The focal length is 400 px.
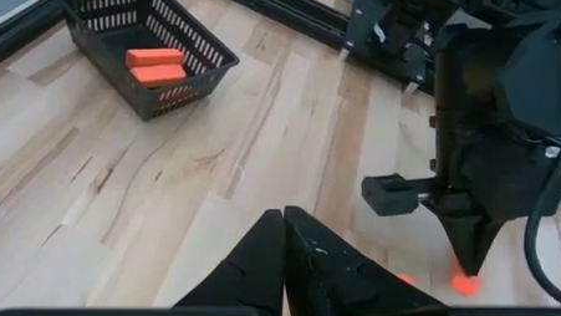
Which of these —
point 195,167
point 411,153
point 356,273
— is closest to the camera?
point 356,273

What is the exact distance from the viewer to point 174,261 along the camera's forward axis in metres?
0.301

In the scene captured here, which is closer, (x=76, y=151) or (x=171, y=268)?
(x=171, y=268)

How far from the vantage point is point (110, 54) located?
354 millimetres

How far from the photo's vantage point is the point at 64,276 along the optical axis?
10.38 inches

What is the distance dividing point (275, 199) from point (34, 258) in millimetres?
201

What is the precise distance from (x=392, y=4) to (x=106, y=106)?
15.47 inches

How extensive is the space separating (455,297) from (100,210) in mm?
322

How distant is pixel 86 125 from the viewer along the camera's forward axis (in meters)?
0.348

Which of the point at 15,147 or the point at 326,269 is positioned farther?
the point at 15,147

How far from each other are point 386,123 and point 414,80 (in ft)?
0.331

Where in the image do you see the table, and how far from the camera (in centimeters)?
(265, 97), 46.4 centimeters

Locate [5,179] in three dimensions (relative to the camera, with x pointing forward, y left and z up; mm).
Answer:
(289, 209, -17)

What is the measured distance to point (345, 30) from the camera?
0.598m

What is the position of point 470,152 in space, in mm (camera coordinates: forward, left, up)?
(330, -150, 4)

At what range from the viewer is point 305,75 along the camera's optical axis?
0.520 m

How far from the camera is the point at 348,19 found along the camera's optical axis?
0.616 metres

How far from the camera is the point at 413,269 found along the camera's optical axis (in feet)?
1.262
